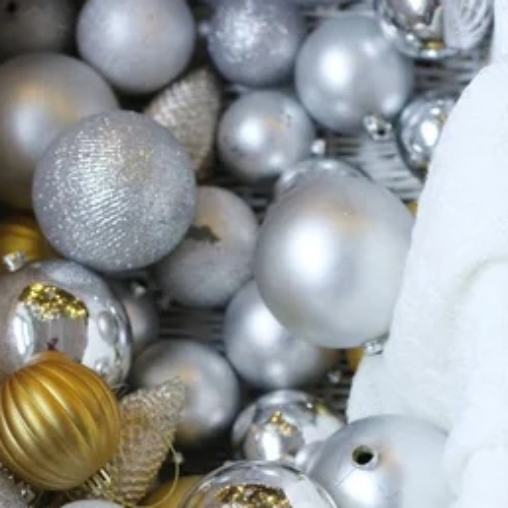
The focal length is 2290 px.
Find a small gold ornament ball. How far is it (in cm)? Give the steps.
Pixel: (54, 422)
Opposite edges: (44, 355), (65, 489)
Apparent span = sqrt((65 - 44)^2 + (489 - 355)^2) = 136 px
Physical span ≈ 6.1 cm
Distance = focal length * physical span / apparent span = 2290 * 6.1 / 136 = 102.7 cm
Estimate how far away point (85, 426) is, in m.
1.032
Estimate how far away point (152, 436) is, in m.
1.096
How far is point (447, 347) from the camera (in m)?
1.039
